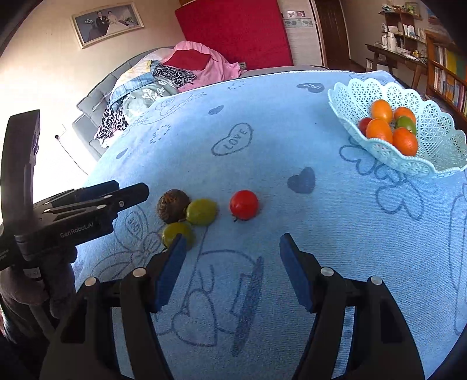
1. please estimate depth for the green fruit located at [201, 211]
6.6 in.
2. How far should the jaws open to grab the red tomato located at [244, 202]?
1.0 in.
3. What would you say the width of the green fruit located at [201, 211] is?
1.2 in.
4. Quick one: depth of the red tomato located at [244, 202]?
6.3 in.
